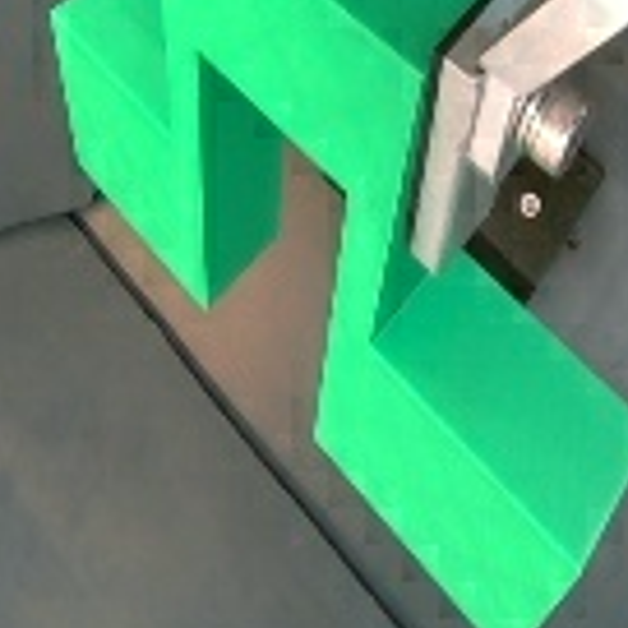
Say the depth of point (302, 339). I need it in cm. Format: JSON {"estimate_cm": 46.6}
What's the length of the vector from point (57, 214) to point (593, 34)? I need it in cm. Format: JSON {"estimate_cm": 48.9}
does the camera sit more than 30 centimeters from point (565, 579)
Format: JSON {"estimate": false}
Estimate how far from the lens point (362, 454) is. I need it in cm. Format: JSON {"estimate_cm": 17.6}
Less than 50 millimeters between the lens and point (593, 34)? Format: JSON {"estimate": false}
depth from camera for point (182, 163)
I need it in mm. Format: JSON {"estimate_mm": 174}
